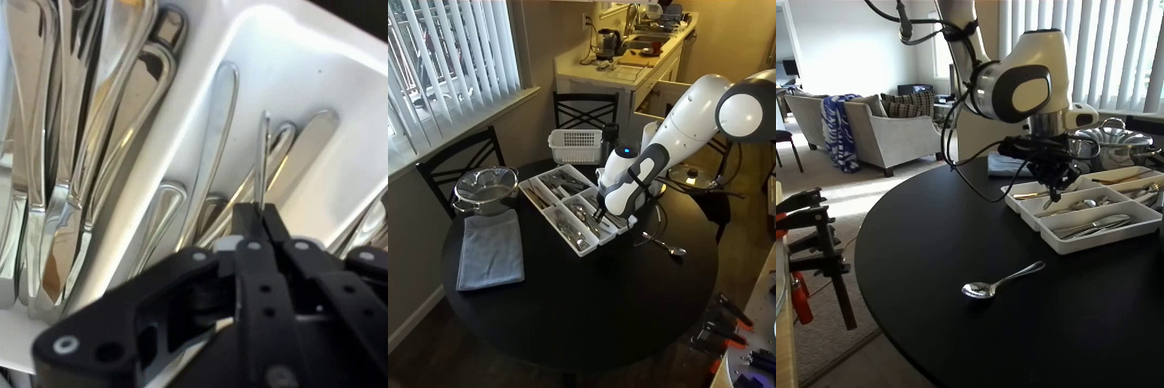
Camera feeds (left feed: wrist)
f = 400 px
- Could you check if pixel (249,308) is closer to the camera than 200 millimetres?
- Yes.
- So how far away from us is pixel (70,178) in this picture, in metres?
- It's about 0.209 metres away.
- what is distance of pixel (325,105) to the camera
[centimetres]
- The camera is 20.0 centimetres from pixel (325,105).
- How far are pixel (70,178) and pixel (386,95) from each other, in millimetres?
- approx 161 millimetres
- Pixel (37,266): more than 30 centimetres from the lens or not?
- No.
